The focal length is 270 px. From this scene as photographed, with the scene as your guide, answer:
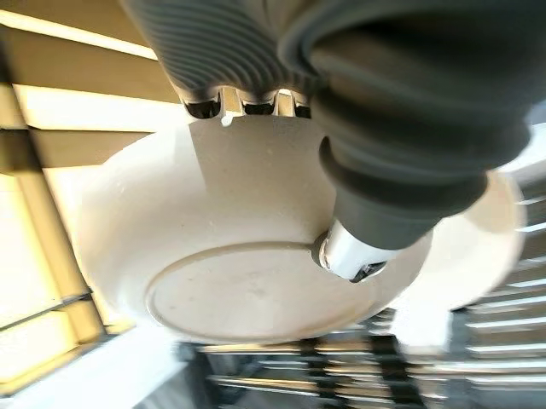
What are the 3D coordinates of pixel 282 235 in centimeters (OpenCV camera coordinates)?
(0.2, 0.6, 10.8)

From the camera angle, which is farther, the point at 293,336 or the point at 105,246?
the point at 293,336

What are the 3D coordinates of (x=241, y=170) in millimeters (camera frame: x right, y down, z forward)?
(-15, -19, 104)

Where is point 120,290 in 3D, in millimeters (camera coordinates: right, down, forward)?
(-78, 35, 132)

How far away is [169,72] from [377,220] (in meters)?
0.077

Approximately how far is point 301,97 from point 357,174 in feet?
0.180

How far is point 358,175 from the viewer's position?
0.200 ft

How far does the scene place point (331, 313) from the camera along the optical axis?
0.581 ft

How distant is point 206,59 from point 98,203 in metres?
0.082

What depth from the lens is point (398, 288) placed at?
0.168 m

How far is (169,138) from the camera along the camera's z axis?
0.352ft

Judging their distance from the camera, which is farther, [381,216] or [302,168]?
[302,168]

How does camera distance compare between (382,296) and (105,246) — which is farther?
(382,296)

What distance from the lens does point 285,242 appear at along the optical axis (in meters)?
0.108

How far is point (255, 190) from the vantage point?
10.4 centimetres

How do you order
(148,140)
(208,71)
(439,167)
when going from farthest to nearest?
1. (148,140)
2. (208,71)
3. (439,167)

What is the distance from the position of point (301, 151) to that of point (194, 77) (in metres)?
0.046

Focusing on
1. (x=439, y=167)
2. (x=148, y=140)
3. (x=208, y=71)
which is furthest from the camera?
(x=148, y=140)

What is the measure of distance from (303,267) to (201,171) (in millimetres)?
64

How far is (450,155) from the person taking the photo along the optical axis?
48 mm

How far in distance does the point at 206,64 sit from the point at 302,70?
0.032 meters

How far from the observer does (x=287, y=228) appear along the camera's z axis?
0.353 ft

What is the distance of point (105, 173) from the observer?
0.116 m
